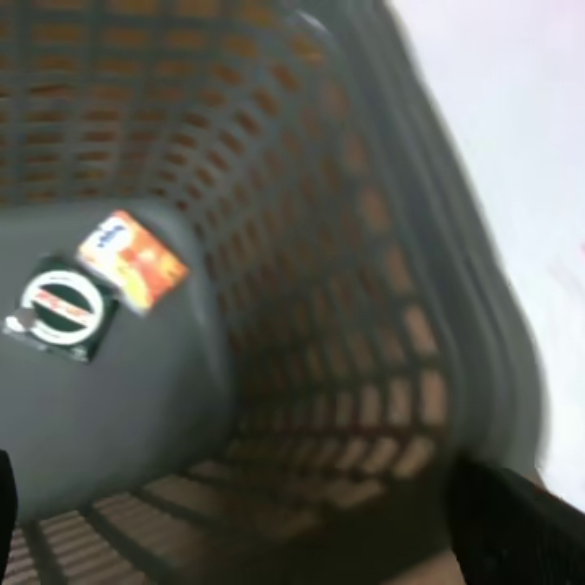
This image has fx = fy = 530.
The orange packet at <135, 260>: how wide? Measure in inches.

about 3.1 inches

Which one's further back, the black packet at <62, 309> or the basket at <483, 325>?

the black packet

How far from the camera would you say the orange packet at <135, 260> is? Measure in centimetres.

about 42.9 centimetres

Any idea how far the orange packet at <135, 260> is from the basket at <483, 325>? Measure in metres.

about 0.273 metres

